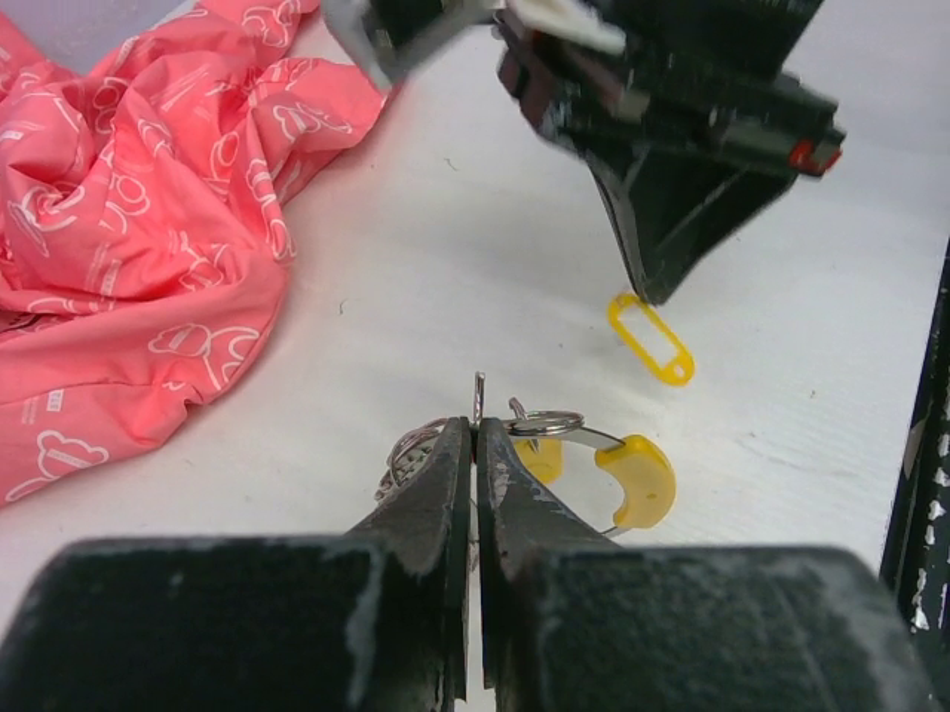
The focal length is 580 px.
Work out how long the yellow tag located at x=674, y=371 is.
63 millimetres end to end.

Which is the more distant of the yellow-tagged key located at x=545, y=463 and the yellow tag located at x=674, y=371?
Farther: the yellow tag

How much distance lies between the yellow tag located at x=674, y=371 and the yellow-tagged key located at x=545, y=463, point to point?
About 151 millimetres, straight-line.

